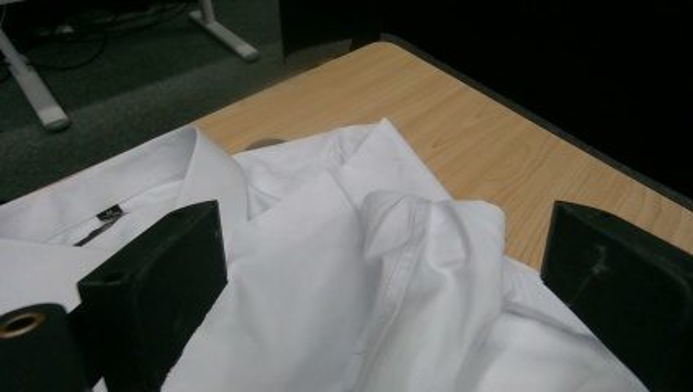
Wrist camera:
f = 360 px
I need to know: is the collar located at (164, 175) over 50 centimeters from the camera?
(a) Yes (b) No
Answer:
b
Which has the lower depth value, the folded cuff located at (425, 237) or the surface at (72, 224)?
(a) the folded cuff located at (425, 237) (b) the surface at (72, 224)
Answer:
a
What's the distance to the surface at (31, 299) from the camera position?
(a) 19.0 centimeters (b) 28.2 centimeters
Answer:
a
